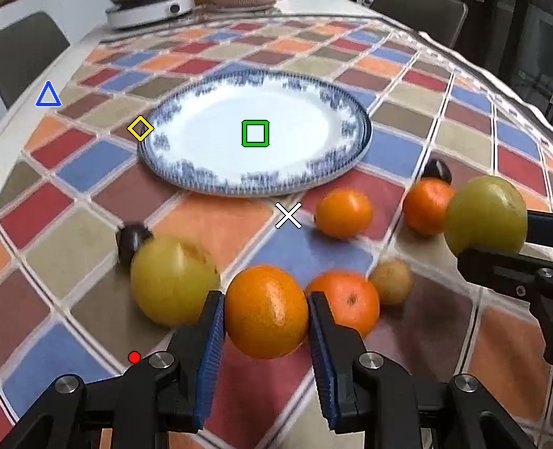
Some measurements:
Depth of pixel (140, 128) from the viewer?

The depth is 310 millimeters.

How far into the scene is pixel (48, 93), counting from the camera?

About 412 millimeters from the camera.

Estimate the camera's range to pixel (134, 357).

Somewhere near 156 millimeters.

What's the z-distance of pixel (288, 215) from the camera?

Estimated at 227 millimeters.

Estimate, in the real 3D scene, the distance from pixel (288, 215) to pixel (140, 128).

It's about 198 millimeters.

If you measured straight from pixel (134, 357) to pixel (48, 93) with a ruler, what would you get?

Around 495 millimeters, point to point.

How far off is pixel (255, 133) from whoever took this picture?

It's about 292 millimeters away.

